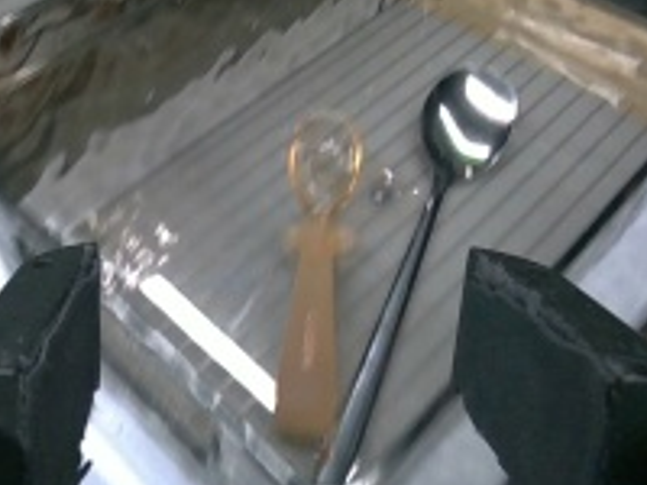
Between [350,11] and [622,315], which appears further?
[350,11]

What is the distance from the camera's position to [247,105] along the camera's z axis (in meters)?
0.31

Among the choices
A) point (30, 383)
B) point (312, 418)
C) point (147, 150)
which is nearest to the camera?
point (30, 383)

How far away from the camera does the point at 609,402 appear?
7.3 centimetres

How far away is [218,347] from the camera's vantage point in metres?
0.24

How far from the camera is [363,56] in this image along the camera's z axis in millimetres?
337

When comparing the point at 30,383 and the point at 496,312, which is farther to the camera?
the point at 496,312

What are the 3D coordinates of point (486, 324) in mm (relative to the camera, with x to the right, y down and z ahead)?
(21, 11, 96)

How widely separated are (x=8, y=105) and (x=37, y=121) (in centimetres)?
1.4

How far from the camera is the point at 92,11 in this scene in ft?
0.80

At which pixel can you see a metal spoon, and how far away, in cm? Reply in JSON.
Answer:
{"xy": [428, 221], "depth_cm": 27.8}

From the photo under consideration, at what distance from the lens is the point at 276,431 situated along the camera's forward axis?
0.22m

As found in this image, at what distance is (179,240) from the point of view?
0.866 ft

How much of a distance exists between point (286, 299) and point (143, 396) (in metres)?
0.07

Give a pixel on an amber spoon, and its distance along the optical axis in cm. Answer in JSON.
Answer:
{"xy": [315, 305], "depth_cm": 24.4}

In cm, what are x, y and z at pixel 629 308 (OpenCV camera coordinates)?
(10.4, 2.3, 26.3)

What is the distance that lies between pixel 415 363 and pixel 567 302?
15.8 cm

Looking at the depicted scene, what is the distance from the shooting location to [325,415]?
0.23 m

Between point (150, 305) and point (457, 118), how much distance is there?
0.14 m
